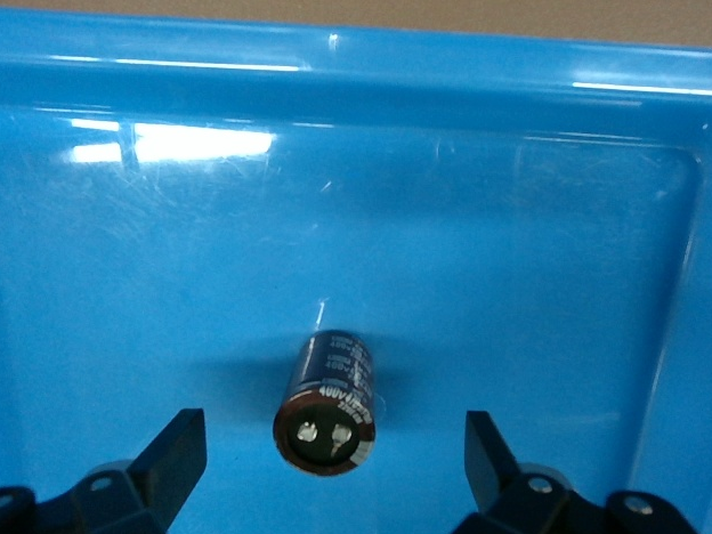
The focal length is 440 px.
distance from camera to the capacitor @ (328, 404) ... 5.0 inches
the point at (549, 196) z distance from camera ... 6.2 inches
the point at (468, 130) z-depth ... 6.0 inches
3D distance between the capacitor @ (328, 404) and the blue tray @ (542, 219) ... 4.0 inches
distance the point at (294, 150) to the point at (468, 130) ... 2.4 inches
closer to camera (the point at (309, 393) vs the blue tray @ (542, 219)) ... the point at (309, 393)
